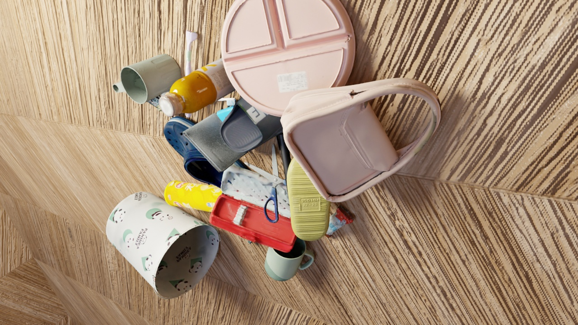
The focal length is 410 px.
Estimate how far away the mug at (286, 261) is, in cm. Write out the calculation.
Edge pixels: (265, 269), (313, 253)
Actual size across the view ≈ 12.2 cm
Size in the image = √((313 − 265)² + (269 − 253)²) = 51 px
Depth = focal length × actual size / size in the image = 410 × 12.2 / 51 = 98.1 cm
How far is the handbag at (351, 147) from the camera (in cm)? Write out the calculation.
Edge pixels: (280, 121), (439, 121)
Actual size across the view ≈ 25.3 cm
Size in the image = 439 − 280 = 159 px
Depth = focal length × actual size / size in the image = 410 × 25.3 / 159 = 65.2 cm
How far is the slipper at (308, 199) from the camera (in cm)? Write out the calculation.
Edge pixels: (294, 158), (303, 240)
Actual size across the view ≈ 16.4 cm
Size in the image = √((303 − 294)² + (240 − 158)²) = 82 px
Depth = focal length × actual size / size in the image = 410 × 16.4 / 82 = 82.0 cm
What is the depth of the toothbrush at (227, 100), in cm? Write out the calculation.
Edge pixels: (158, 98), (236, 101)
Actual size across the view ≈ 17.2 cm
Size in the image = √((236 − 158)² + (101 − 98)²) = 78 px
Depth = focal length × actual size / size in the image = 410 × 17.2 / 78 = 90.4 cm
